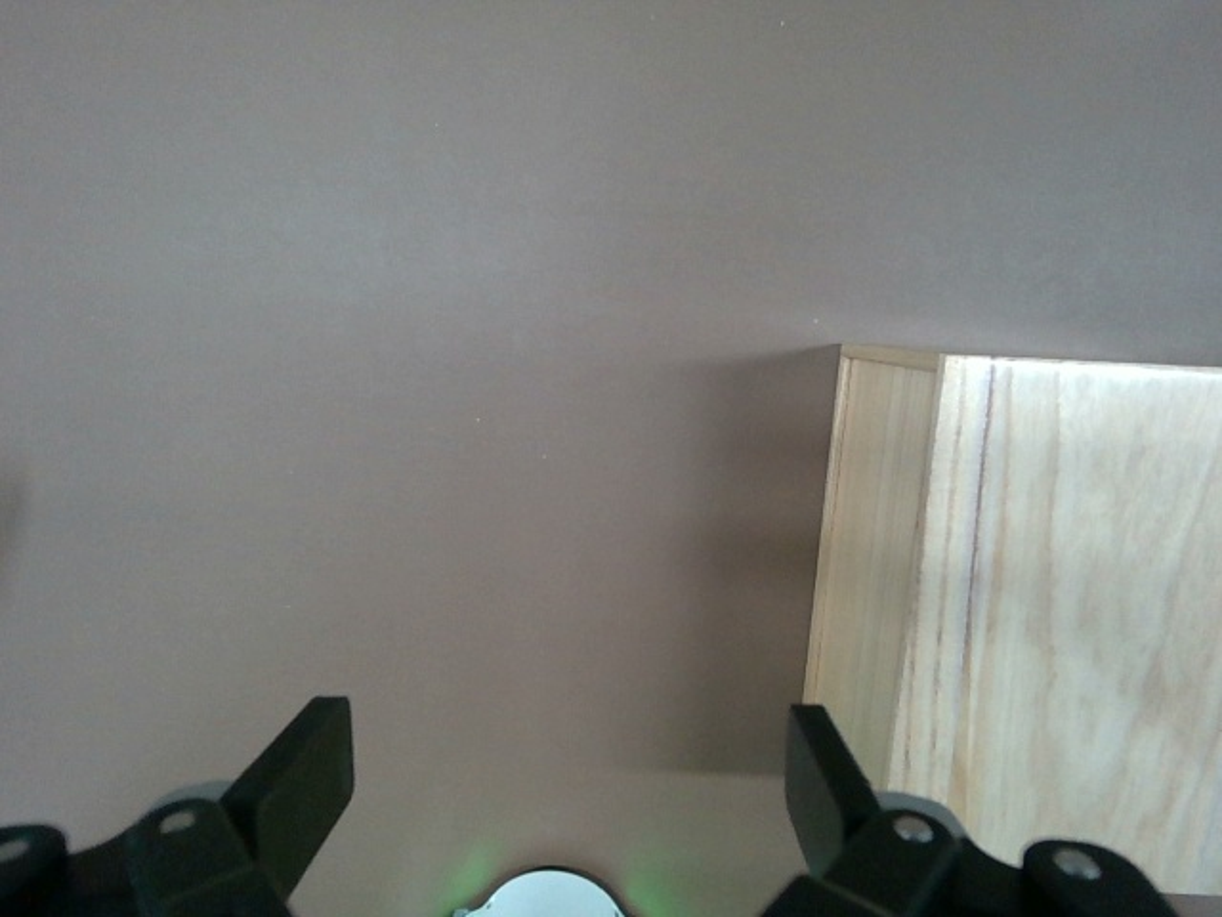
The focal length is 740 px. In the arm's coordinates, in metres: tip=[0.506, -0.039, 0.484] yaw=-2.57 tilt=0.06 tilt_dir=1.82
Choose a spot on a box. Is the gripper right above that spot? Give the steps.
Box: at (1072, 614)
Where the gripper would land: (616, 455)
Error right in the image ≈ 0.281 m
Error up in the image ≈ -0.074 m
Image right, in the arm's axes = (cos(yaw), sin(yaw)) = (cos(-2.57), sin(-2.57)) = (-0.841, -0.541)
Image up, in the arm's axes = (-sin(yaw), cos(yaw)) = (0.541, -0.841)
Move = error right × image right + error up × image up = 0.281 × (-0.841, -0.541) + (-0.074) × (0.541, -0.841) = (-0.276, -0.090) m
New position = tip + move = (0.506, -0.039) + (-0.276, -0.090) = (0.230, -0.129) m
Length of the move = √((-0.276)² + (-0.090)²) = 0.290 m
Lined up (within 0.02 m)? 0.290 ≥ 0.02, so no
